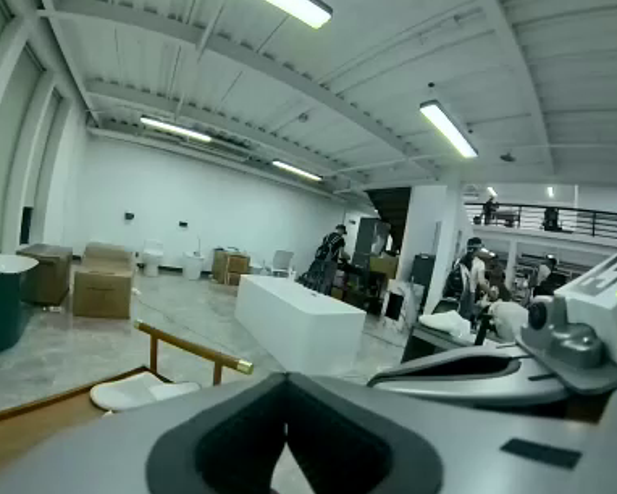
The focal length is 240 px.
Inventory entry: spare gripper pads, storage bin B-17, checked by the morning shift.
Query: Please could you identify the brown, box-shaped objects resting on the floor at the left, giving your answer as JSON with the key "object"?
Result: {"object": "cardboard boxes"}
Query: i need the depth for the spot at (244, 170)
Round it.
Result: 16 feet
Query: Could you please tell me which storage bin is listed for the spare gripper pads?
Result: The spare gripper pads are listed in storage bin B-17.
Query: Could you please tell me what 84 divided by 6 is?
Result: It is 14
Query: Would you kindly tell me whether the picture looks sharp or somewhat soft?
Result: Somewhat soft and grainy
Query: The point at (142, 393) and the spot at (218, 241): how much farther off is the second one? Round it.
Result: 15 feet
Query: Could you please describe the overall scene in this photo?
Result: The photo shows a large indoor space with pale walls, a shiny floor and a ribbed ceiling, seen past a gripper at the bottom edge. There is a long white block in the middle and cardboard boxes on the left. Several people or figures are on the right, where a railed upper level is also visible.
